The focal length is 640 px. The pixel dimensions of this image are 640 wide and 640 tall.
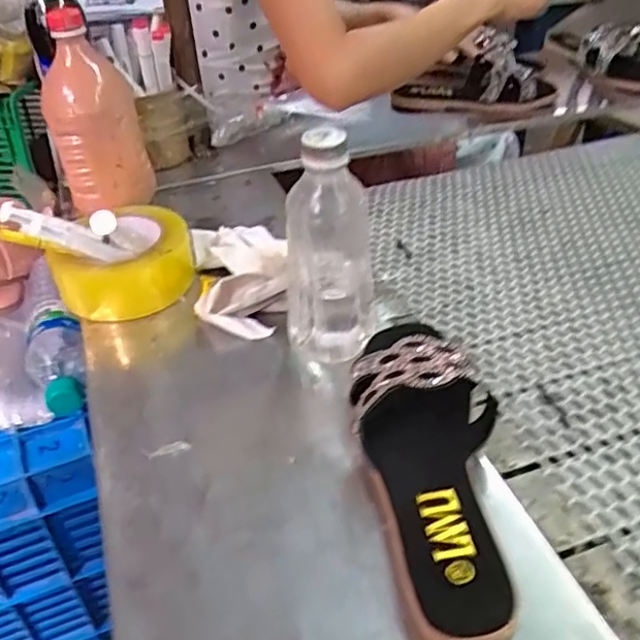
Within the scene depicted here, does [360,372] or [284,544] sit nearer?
[284,544]

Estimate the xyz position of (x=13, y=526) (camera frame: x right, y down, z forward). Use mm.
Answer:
(-280, 190, 589)

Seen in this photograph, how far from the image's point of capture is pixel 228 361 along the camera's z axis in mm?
524

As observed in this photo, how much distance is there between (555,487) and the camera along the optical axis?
0.44 metres

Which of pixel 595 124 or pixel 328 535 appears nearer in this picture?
pixel 328 535

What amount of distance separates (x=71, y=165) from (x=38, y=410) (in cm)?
24.2

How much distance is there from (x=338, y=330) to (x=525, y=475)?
0.566ft

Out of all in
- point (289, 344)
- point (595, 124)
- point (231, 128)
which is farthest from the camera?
point (595, 124)

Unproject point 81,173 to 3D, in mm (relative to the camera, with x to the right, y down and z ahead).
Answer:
(-238, -146, 641)

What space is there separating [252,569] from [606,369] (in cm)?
33.1

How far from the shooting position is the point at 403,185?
82.4 centimetres

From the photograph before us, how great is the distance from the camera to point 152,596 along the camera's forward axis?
36.2 centimetres

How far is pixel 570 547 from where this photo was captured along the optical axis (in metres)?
0.41

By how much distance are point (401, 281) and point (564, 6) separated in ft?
3.81

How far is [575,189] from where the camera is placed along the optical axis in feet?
2.59

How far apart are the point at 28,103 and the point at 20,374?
876mm

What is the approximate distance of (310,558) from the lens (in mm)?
375

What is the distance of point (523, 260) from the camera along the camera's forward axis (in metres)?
0.67

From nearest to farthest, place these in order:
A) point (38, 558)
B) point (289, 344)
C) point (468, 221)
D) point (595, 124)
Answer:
point (289, 344) < point (38, 558) < point (468, 221) < point (595, 124)

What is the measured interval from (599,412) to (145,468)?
337 mm

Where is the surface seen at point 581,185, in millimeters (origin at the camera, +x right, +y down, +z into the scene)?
(326, -168, 800)

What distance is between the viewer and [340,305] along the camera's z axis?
50.5 centimetres

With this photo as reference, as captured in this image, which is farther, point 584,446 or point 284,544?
point 584,446
